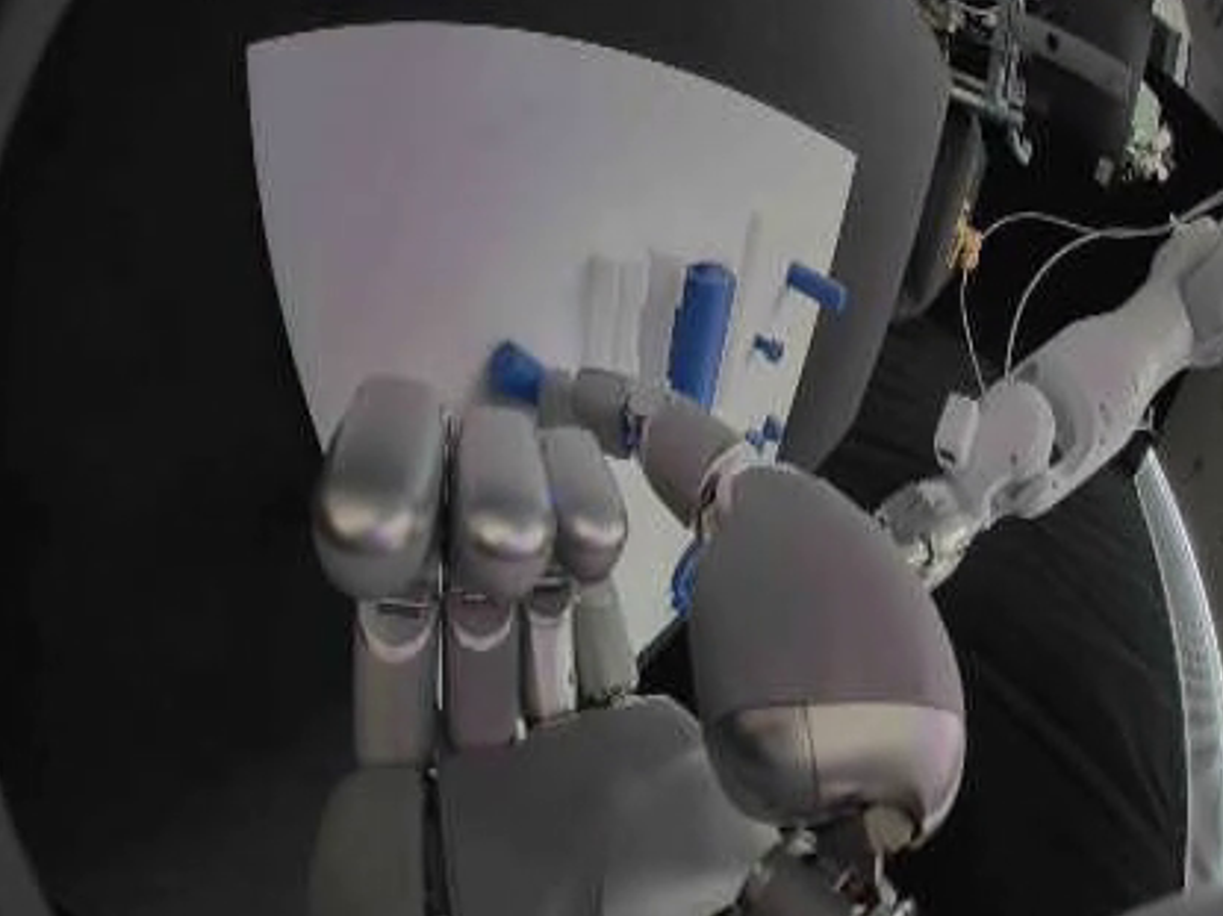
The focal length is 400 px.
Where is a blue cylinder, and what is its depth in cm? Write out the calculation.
Position in the image: (705, 331)
Opposite edges: (672, 328), (727, 338)
Span in the image = √((727 − 672)² + (338 − 328)²) = 56 px
Real span ≈ 2.6 cm
Depth = focal length × real span / span in the image = 400 × 2.6 / 56 = 18.6 cm
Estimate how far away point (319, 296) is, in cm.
8.4
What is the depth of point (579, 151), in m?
0.120
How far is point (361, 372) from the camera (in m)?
0.104
